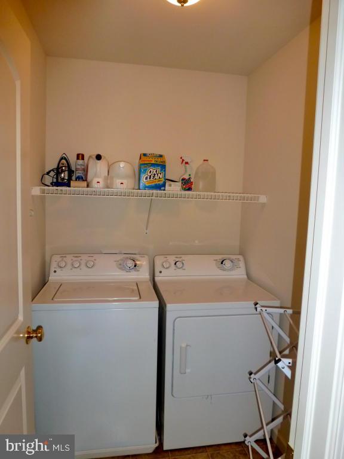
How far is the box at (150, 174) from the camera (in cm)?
213.0
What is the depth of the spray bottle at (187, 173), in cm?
220.0
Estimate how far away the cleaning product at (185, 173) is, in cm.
220.0
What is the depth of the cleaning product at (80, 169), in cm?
211.1
